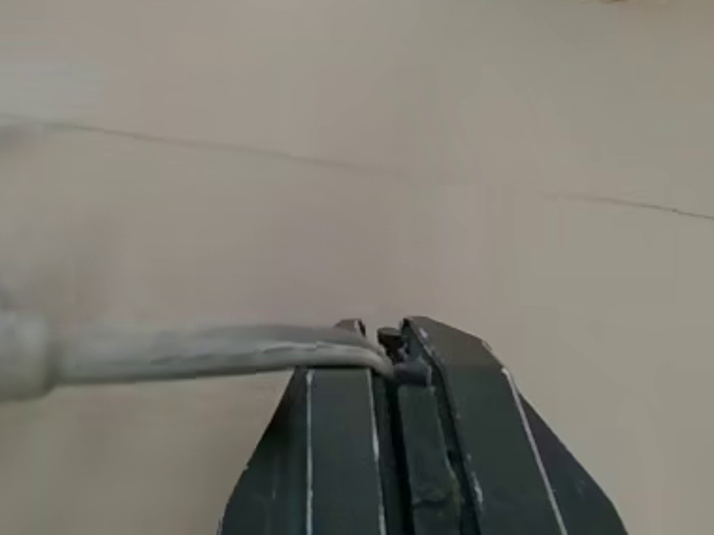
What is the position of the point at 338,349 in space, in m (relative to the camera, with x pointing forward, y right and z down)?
(0.080, -0.002, 0.009)

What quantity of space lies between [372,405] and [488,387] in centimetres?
1.2

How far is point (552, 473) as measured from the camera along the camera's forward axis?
0.066m

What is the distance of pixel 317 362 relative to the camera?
0.079m

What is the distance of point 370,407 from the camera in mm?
72

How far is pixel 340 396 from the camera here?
0.073 meters

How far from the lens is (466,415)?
0.231ft

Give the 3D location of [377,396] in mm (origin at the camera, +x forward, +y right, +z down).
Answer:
(74, 2, 13)

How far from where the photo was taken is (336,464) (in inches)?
2.56

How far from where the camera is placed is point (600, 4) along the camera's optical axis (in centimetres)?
30.3

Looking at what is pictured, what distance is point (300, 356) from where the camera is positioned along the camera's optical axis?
81mm

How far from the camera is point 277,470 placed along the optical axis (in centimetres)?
6.5

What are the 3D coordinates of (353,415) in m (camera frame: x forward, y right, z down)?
(0.071, 0.000, 0.014)
